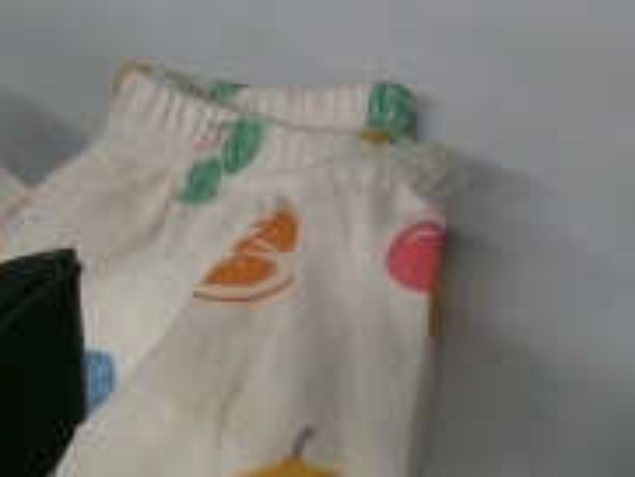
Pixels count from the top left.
What's the distance to the spot at pixel x=531, y=405 from the camera position (cm)? Round it.
15

depth from camera for the spot at pixel x=559, y=419
(Unit: cm) Round it.
15

Give me the depth of the spot at pixel x=47, y=57. (Unit: cm) Round it.
27

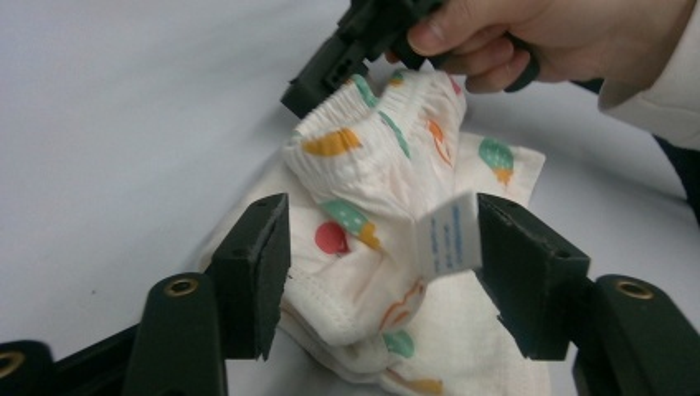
What's the distance to the spot at pixel x=529, y=325 from the camera position (cm)? Round it.
7

depth from camera for the spot at pixel x=370, y=108
(Unit: cm) Round it.
16

Give me the depth of the spot at pixel x=10, y=207. (Unit: cm) Round it.
13

